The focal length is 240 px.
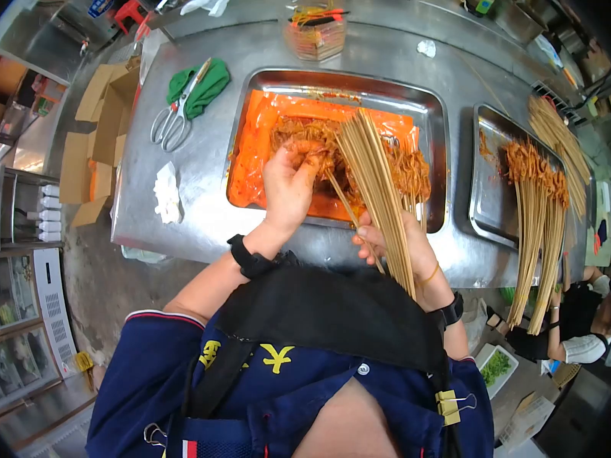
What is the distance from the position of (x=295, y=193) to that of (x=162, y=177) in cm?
31.2

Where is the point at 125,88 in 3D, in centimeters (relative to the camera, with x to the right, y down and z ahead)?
(-87.3, -69.5, 74.7)

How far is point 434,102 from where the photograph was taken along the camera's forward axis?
0.367 m

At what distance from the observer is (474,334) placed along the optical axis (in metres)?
0.848

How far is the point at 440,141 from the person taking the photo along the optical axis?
1.205ft

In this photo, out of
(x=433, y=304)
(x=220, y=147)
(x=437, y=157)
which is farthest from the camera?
(x=220, y=147)

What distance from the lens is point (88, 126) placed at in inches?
44.21

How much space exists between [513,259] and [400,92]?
0.437 meters

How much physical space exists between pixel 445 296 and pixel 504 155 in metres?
0.402

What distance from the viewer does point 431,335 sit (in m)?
0.202

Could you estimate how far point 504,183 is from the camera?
38.6 cm

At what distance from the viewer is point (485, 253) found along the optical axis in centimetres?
38.4

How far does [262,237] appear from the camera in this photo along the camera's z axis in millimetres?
281

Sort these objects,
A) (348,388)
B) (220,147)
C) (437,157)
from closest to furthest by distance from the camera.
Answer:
1. (348,388)
2. (437,157)
3. (220,147)

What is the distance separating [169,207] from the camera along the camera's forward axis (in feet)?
1.338

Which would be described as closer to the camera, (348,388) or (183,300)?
(348,388)

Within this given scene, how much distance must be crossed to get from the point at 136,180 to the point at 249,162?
0.936ft

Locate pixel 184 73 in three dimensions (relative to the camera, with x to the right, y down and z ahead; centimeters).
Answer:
(-26.6, -34.8, 39.0)

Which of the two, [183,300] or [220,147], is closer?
[183,300]

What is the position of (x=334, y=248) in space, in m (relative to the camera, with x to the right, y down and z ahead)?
(0.048, 0.033, 0.397)

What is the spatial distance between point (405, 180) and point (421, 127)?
0.153 m

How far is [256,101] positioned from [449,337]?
506 millimetres
